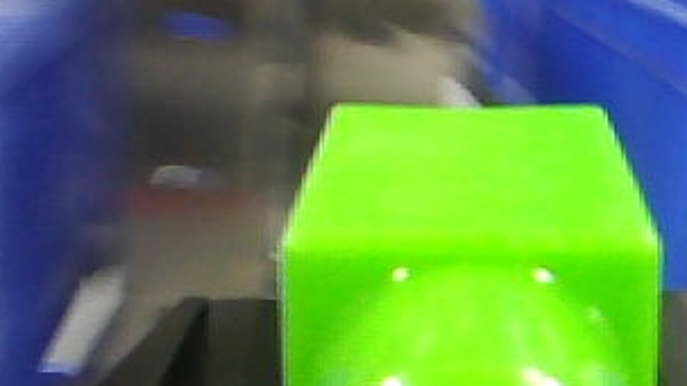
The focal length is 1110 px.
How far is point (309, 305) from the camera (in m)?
0.090
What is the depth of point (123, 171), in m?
0.322
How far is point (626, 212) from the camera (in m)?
0.095
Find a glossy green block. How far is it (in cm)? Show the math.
Pixel: (470, 253)
Endpoints: (286, 375), (654, 375)
Apparent size = 654 - 286 = 368 px
True size ≈ 3.0 cm
Distance from the camera = focal length × true size / apparent size = 1110 × 3.0 / 368 = 9.0 cm
